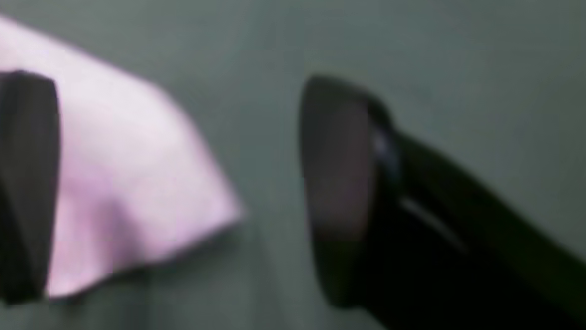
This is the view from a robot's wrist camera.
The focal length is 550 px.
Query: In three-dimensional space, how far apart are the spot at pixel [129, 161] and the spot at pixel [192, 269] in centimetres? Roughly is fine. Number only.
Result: 4
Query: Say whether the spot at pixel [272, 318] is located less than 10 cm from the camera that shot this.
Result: No.
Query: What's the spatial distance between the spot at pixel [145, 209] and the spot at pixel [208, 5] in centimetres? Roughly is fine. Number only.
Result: 7
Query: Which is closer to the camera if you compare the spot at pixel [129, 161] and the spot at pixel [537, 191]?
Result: spot at pixel [129, 161]
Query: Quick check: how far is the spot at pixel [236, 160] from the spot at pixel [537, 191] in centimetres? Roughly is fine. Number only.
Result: 10
